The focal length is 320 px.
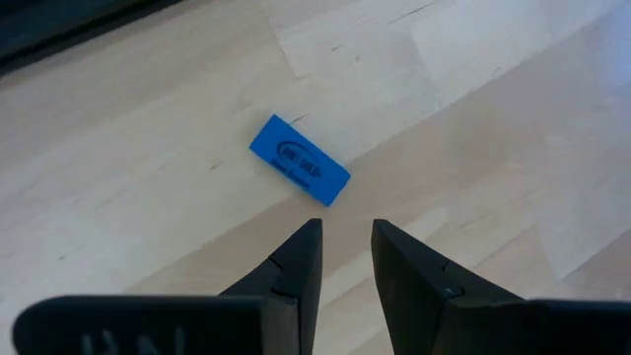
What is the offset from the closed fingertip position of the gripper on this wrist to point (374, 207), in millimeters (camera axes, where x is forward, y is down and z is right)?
(61, -5, 20)

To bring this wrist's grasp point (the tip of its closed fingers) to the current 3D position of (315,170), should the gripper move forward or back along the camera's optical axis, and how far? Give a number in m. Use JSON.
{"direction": "forward", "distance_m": 0.044}

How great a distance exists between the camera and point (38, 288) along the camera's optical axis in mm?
133

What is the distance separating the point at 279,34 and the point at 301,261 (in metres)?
0.116

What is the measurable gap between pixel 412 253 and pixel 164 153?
11.5 cm

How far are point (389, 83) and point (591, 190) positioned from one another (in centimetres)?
16.1

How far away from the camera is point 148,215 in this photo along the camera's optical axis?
0.141 metres

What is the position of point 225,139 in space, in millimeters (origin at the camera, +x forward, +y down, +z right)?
(147, -19, -43)

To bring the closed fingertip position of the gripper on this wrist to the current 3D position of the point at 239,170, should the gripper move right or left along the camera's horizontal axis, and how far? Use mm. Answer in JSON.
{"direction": "left", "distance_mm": 47}

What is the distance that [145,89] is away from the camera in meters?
0.137

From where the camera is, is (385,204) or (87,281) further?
(385,204)

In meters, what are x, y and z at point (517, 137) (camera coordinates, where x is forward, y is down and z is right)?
(0.191, -0.026, 0.120)

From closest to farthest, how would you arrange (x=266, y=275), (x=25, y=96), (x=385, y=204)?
(x=266, y=275), (x=25, y=96), (x=385, y=204)

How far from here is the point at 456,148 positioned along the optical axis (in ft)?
0.592

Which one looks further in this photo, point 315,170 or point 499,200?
point 499,200

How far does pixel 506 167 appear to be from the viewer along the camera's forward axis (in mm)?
191

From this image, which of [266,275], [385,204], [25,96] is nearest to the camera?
[266,275]

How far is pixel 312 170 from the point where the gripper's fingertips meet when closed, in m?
0.051

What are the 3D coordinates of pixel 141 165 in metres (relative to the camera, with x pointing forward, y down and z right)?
(0.139, -0.007, -0.077)

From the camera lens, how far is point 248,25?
0.478ft

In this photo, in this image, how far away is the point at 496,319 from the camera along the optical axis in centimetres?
4.3

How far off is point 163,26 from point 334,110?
8.5 cm

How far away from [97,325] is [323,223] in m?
0.131

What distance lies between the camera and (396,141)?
170mm

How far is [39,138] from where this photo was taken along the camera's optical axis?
0.128 metres

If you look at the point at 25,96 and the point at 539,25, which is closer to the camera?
the point at 25,96

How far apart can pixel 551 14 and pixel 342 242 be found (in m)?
0.185
